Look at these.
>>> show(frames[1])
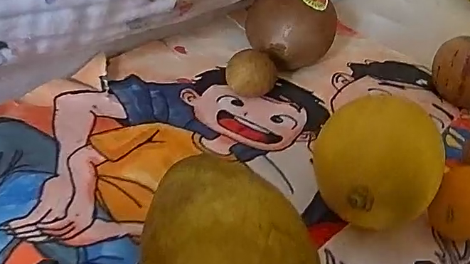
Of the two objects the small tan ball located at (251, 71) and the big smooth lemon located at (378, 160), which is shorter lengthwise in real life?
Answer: the small tan ball
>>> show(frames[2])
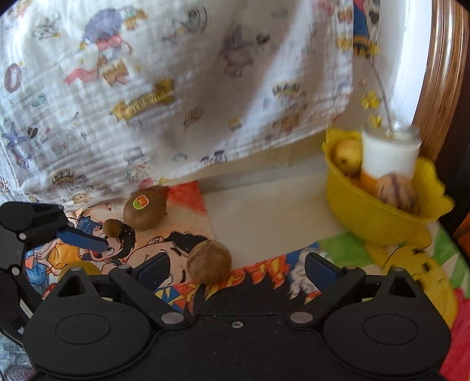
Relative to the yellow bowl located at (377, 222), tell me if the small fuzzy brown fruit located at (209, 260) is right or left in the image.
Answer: left
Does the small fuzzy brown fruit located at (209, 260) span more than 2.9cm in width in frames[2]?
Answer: yep
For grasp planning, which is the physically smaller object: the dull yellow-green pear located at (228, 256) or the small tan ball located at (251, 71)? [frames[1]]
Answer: the small tan ball
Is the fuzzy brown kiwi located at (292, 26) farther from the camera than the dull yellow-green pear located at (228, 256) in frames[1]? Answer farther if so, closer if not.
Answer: farther
